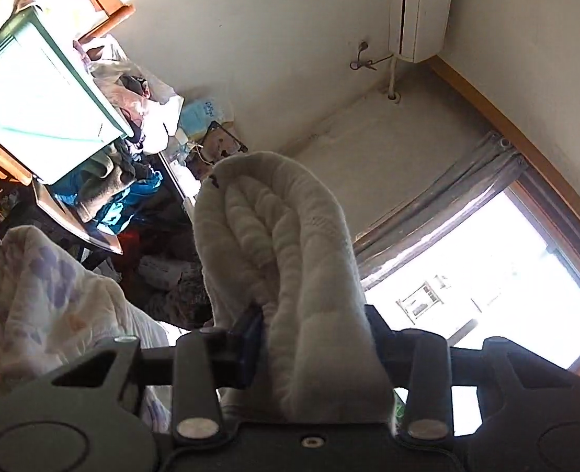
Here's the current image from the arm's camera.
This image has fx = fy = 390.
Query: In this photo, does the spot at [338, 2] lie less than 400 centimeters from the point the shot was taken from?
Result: yes
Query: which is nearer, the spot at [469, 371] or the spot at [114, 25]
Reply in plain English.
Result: Of the spot at [114, 25] and the spot at [469, 371], the one nearer the lens is the spot at [469, 371].
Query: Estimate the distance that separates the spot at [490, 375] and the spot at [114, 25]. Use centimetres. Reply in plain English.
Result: The spot at [490, 375] and the spot at [114, 25] sit about 138 centimeters from each other.
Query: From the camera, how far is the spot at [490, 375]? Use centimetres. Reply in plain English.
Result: The spot at [490, 375] is at a depth of 8 centimeters.
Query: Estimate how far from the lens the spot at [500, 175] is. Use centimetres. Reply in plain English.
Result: The range from the camera to the spot at [500, 175] is 204 centimeters.
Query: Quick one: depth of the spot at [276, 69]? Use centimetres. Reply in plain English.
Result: The spot at [276, 69] has a depth from the camera of 182 centimeters.
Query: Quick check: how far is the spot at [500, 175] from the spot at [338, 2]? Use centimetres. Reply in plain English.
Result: The real-world distance between the spot at [500, 175] and the spot at [338, 2] is approximately 134 centimeters.
